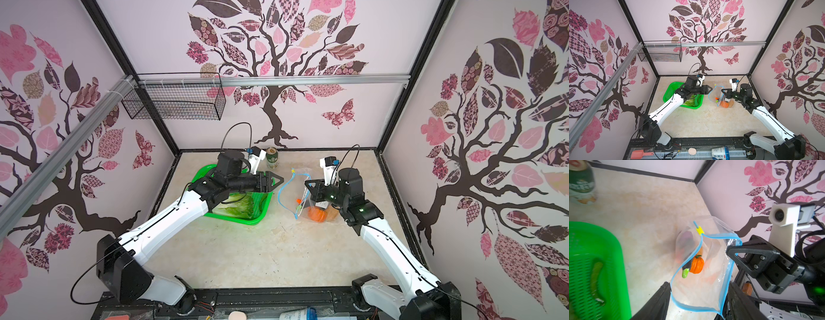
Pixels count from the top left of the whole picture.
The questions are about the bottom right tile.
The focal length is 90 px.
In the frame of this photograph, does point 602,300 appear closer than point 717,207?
Yes

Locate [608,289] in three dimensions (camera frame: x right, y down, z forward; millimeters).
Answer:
(-226, 126, 224)

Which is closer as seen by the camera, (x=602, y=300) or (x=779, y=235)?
(x=779, y=235)

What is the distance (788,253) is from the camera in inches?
5.99

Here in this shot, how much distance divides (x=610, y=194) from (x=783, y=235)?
0.50m

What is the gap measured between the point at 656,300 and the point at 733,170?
0.70 meters

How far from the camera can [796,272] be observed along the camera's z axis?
0.457 ft

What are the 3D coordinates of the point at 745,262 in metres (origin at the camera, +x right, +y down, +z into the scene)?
(0.099, 0.051, 0.186)

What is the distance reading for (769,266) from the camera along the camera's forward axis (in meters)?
0.17

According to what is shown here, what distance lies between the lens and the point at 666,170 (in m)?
0.52

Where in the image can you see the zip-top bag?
(709,288)

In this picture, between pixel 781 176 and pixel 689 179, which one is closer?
pixel 781 176

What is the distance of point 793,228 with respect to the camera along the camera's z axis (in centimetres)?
14.0

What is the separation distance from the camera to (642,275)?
0.948 feet

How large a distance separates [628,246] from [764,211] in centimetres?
67.6

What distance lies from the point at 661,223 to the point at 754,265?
366 millimetres

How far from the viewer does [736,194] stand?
586mm

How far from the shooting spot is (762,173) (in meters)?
0.48
